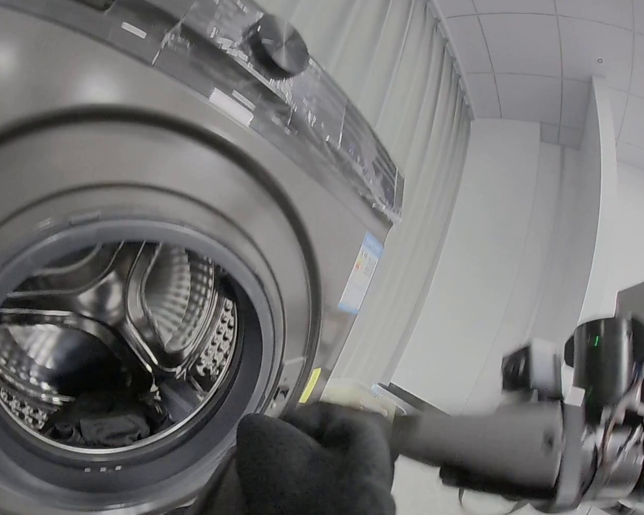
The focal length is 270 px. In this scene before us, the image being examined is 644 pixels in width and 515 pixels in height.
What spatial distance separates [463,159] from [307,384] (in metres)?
2.94

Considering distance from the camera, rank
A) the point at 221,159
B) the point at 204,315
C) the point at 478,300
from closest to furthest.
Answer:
1. the point at 221,159
2. the point at 204,315
3. the point at 478,300

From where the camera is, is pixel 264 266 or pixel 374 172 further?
pixel 374 172

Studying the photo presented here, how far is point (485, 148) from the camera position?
8.482ft

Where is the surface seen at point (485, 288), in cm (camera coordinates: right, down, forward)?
(143.3, 21.9, 227.5)

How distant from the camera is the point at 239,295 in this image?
27.5 cm

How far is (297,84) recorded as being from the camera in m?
0.24

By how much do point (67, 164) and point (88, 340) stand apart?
0.40 meters

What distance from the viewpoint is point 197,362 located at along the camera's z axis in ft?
1.75

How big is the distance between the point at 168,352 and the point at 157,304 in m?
0.12

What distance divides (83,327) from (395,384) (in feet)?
8.36

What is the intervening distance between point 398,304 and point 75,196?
2.05m

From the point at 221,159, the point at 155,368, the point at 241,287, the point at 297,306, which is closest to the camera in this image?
the point at 221,159

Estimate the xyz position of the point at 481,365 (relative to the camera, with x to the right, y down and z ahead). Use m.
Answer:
(1.391, 0.849, 2.106)

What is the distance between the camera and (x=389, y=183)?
0.39 m

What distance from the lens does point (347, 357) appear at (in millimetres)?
1641

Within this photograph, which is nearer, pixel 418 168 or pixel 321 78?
pixel 321 78

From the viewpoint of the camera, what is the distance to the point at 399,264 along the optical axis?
1.84 metres

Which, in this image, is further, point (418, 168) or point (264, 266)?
point (418, 168)

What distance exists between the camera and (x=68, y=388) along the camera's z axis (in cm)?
32.2

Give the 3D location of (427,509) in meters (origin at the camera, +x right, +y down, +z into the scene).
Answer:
(0.490, 0.951, 0.794)

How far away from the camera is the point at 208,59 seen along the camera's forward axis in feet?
0.56

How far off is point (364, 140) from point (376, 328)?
1660mm
